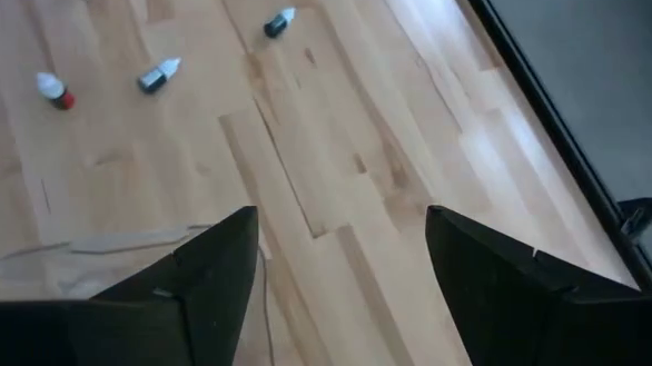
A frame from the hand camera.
**Question:** Scanning the photo from the right edge inward, does the bottle at pixel (154,80) show up later than the white cap at pixel (49,86)?
(A) yes
(B) no
**Answer:** B

**Question:** Is the white cap at pixel (49,86) inside a full-height crop that spans from the image's right edge to the gripper?
(A) yes
(B) no
**Answer:** B

**Question:** Measuring the gap starting at the gripper and ending at the bottle at pixel (154,80), which direction would the ruler point, from the camera's view, left or right?
(A) left
(B) right
**Answer:** A

